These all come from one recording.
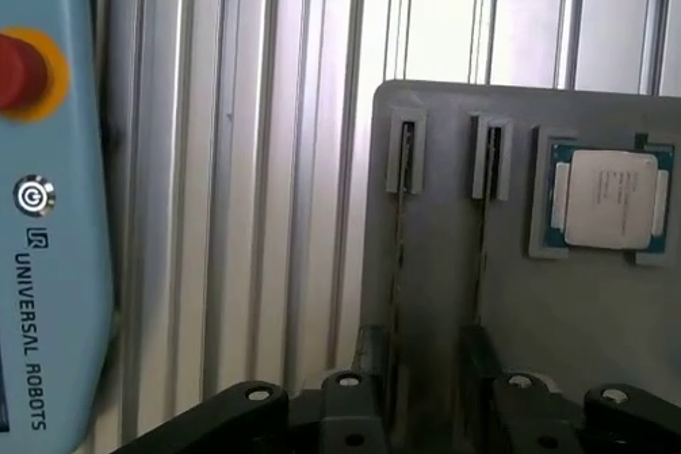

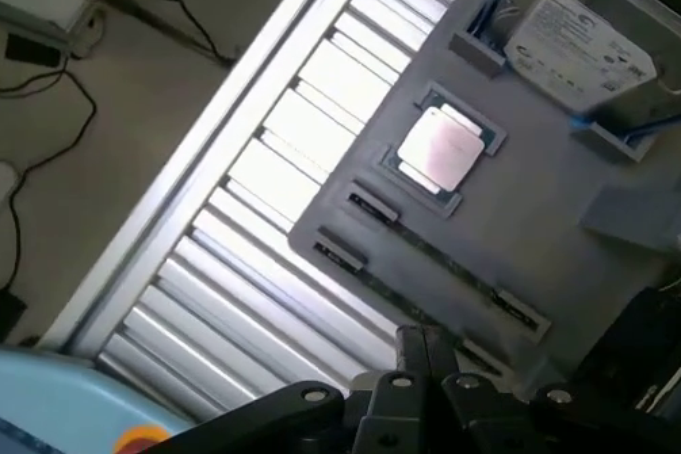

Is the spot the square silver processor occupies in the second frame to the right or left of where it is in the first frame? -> left
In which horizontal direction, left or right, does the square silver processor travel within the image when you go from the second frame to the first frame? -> right
